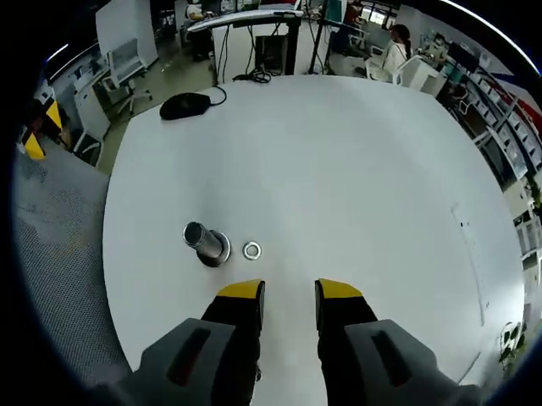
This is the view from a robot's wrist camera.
1. i need the depth for the spot at [176, 152]
(Unit: inches)
about 9.7 in
2. How far back from the lens is the spot at [395, 109] (inches)?
about 13.6 in
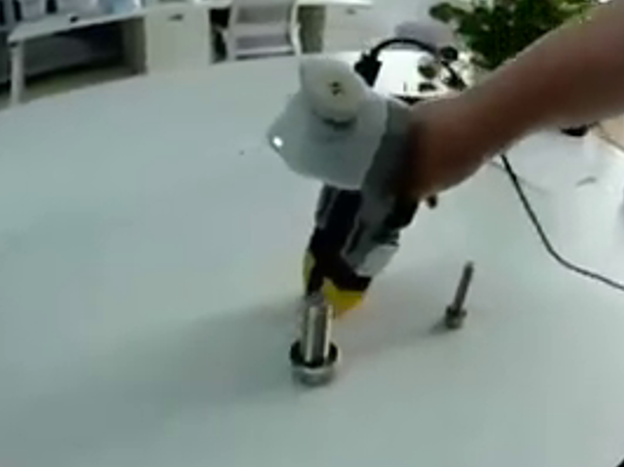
3. i need the depth for the spot at [526, 210]
(Unit: inches)
about 24.4 in
4. How far back from the lens is the spot at [132, 386] (inches)?
about 13.3 in
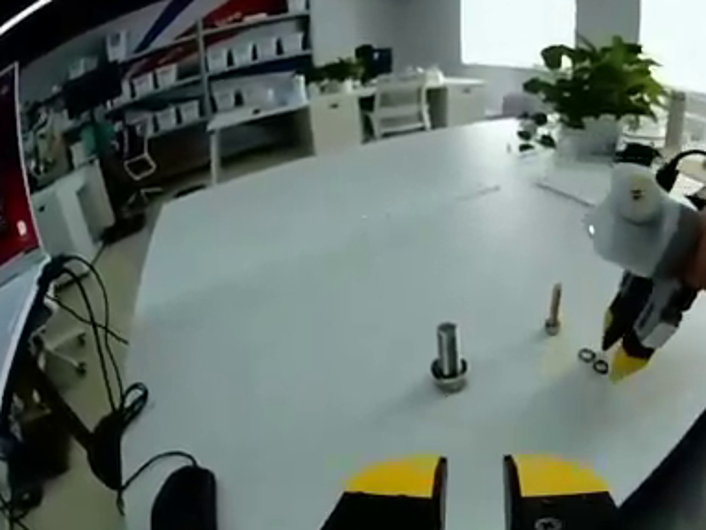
5. i need the depth for the spot at [193, 156]
(Unit: inches)
about 155.5 in
6. How far back from the lens is the spot at [318, 80] (inches)?
about 90.8 in
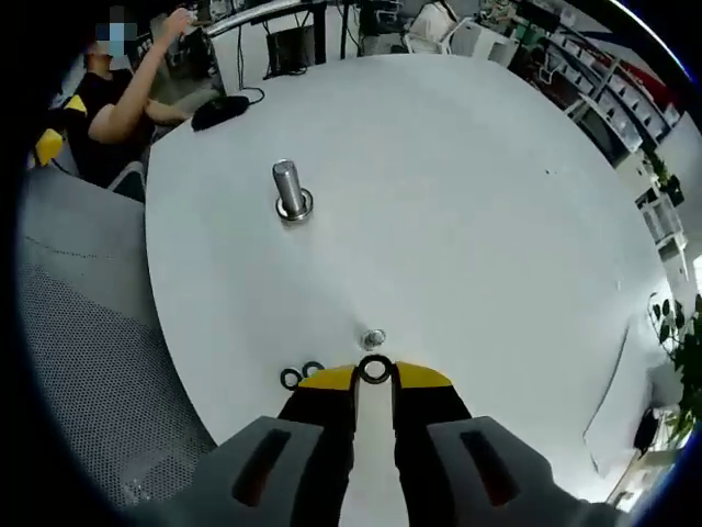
7. i need the depth for the spot at [475, 251]
(Unit: inches)
about 8.8 in
8. How far back from the lens is the spot at [438, 139] (inches)?
about 11.2 in
